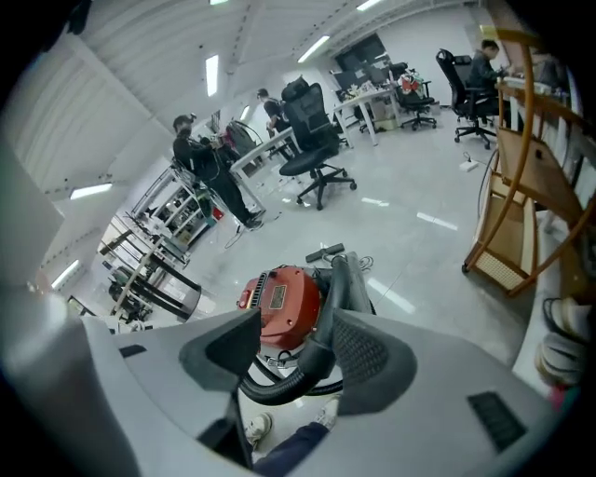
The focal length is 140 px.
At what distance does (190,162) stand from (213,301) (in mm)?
1386

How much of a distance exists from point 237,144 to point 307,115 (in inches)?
30.24

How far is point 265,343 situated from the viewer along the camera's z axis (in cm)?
29.2

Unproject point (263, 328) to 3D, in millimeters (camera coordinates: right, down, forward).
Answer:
(-77, 197, 291)

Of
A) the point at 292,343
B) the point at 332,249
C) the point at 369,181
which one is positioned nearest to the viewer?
the point at 292,343

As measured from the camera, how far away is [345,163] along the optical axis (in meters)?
1.79

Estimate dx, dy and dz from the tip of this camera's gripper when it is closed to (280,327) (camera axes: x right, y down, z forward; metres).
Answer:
(-0.027, 0.126, 0.164)

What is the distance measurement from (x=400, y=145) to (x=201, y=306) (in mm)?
3107

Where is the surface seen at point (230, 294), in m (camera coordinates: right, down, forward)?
(-0.595, 0.470, 1.161)

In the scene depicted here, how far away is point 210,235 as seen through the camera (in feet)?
9.95

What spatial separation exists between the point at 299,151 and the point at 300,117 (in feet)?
1.28

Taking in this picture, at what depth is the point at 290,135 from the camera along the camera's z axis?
4.536 ft

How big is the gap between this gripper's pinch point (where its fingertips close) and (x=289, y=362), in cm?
31.3

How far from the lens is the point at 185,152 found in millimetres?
994

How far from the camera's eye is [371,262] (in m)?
0.71

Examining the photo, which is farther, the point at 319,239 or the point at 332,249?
the point at 319,239

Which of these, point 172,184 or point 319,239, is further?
point 172,184

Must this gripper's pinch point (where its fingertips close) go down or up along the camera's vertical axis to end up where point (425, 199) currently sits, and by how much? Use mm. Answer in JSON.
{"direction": "up", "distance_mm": 347}

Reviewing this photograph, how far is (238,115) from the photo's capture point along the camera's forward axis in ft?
13.79

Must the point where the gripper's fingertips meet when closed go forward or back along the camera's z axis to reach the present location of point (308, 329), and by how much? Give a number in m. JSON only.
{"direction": "forward", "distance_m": 0.176}

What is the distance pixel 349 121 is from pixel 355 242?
432.6 centimetres

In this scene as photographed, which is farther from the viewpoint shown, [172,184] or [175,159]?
[172,184]

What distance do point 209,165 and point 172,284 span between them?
8.804 ft

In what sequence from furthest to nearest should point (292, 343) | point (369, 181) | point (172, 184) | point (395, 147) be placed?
point (172, 184) > point (395, 147) > point (369, 181) > point (292, 343)

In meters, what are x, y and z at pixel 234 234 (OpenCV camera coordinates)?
(-0.999, -0.133, 2.147)

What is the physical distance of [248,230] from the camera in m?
1.92

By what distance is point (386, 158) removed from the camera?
4.394 ft
